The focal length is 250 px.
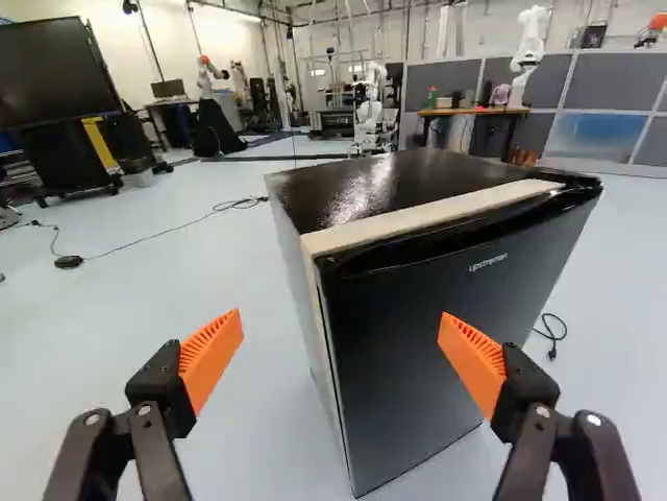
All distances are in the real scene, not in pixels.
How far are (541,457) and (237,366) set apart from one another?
3.889 feet

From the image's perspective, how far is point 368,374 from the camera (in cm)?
38.1

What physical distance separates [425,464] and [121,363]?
1344 mm

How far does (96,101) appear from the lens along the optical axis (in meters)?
2.638

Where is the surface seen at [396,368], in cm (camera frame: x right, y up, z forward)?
(8.6, -17.4, 40.4)

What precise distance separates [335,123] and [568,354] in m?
5.848

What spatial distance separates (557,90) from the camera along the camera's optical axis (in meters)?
2.658

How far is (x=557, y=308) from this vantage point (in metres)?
1.248

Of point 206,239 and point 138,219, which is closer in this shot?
point 206,239

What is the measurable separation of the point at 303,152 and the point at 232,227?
3192 mm

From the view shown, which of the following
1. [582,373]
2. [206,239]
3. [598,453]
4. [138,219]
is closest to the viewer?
[598,453]

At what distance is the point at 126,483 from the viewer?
2.432 ft

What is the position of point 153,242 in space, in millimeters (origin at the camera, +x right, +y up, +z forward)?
(-1663, 164, 2167)

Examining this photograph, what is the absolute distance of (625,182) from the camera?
2648 mm

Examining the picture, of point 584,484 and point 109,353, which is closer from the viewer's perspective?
point 584,484

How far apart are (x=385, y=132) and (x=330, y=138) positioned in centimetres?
339.0

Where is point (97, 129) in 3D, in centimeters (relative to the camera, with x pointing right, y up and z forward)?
(-382.0, 204.2, 374.8)

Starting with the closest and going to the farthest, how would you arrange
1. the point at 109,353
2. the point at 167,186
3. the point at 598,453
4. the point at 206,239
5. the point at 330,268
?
the point at 598,453 < the point at 330,268 < the point at 109,353 < the point at 206,239 < the point at 167,186

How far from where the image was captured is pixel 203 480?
2.436 ft

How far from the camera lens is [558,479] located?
683mm

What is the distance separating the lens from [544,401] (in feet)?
0.341

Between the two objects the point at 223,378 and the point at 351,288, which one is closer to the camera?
the point at 351,288

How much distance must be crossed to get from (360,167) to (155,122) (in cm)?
752.2
